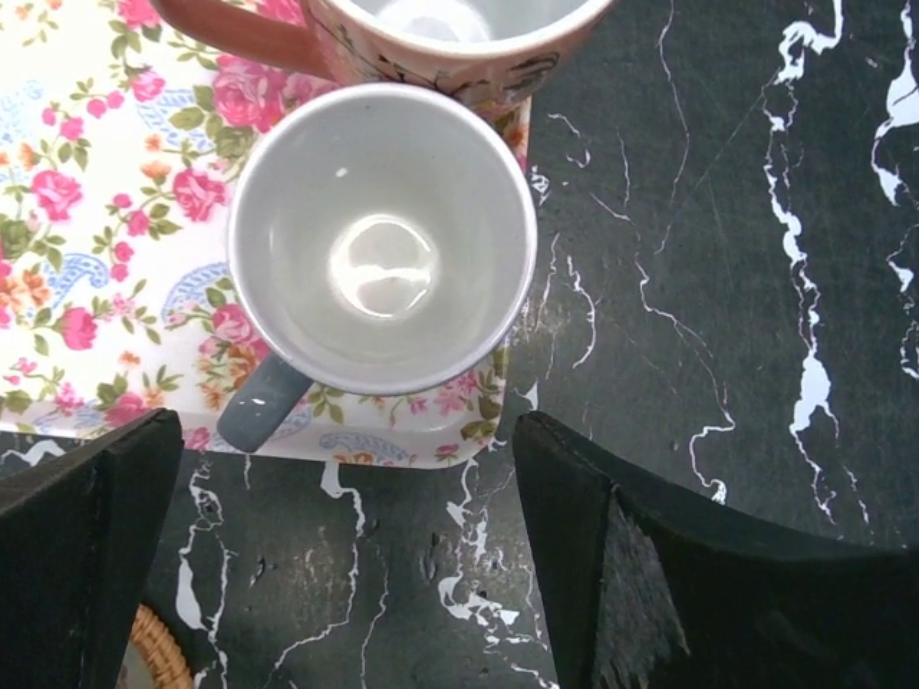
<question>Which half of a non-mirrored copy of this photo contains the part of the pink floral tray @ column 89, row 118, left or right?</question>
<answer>left</answer>
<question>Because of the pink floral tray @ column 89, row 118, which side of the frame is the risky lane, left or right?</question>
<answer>left</answer>
